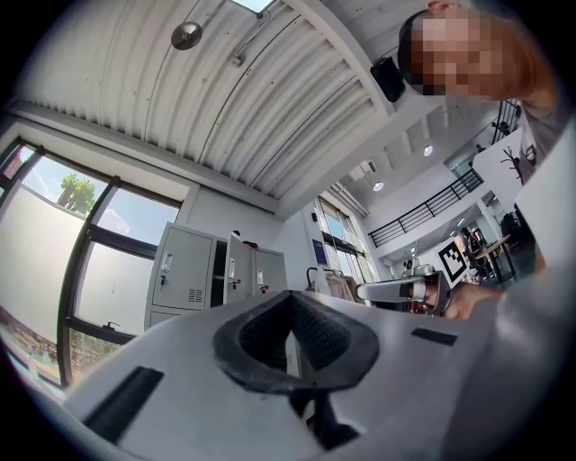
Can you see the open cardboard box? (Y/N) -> N.
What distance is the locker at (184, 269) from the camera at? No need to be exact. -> About 59 centimetres.
